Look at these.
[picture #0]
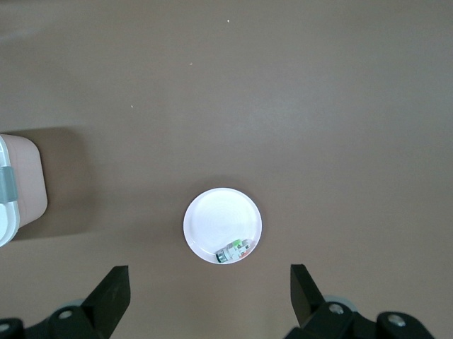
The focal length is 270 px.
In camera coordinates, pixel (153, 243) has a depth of 663mm.
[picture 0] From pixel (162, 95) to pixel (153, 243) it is 354mm.
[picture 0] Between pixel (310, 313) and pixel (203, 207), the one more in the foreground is pixel (310, 313).
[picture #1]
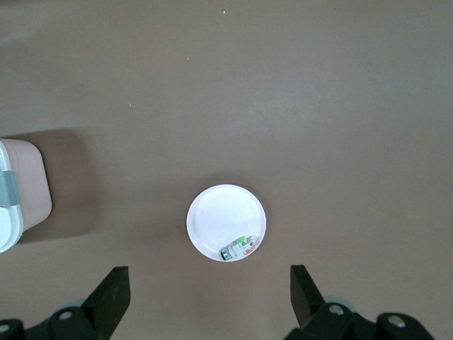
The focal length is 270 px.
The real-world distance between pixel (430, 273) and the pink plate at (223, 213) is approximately 525mm.
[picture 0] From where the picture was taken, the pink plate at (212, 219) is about 657mm away.
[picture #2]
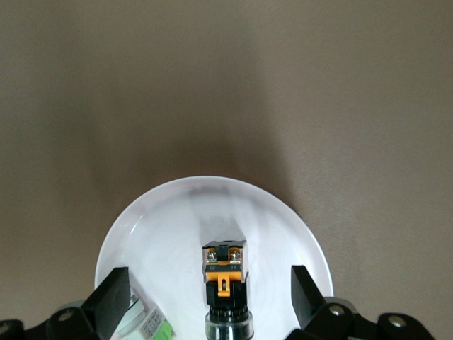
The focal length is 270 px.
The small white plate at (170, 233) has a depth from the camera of 228mm.
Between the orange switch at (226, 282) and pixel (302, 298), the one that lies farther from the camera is the orange switch at (226, 282).
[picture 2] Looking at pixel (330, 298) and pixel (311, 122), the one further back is pixel (311, 122).
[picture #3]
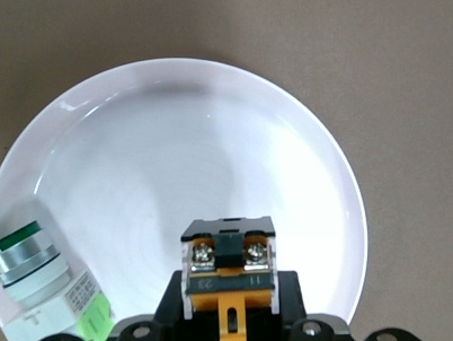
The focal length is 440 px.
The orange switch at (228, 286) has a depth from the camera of 131mm.
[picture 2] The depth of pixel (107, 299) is 122mm.
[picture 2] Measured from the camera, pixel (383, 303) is 211mm away.
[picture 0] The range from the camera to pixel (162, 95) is 630mm.
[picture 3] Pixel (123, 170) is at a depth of 228mm.
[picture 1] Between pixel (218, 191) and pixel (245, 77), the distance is 266mm.
